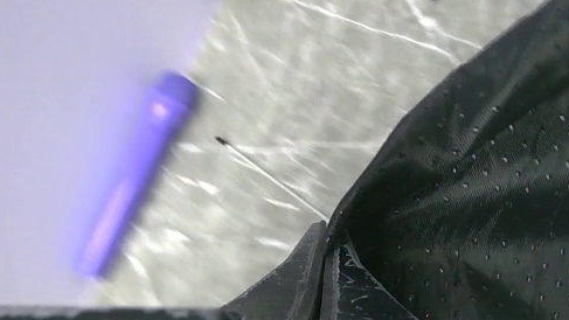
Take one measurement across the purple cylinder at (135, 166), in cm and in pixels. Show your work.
Physical size ~ 23.1 cm
Edge pixels: (79, 269), (184, 77)
Size in the image = sqrt((184 - 79)**2 + (269 - 77)**2) = 219 px
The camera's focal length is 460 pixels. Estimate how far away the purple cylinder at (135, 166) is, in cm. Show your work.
Distance from the camera = focal length * physical size / size in the image = 460 * 23.1 / 219 = 48.5 cm
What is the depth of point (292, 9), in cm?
54.6
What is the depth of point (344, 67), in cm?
50.0
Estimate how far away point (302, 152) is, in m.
0.477
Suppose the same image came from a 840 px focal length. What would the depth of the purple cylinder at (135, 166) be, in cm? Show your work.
Distance from the camera = focal length * physical size / size in the image = 840 * 23.1 / 219 = 88.6 cm
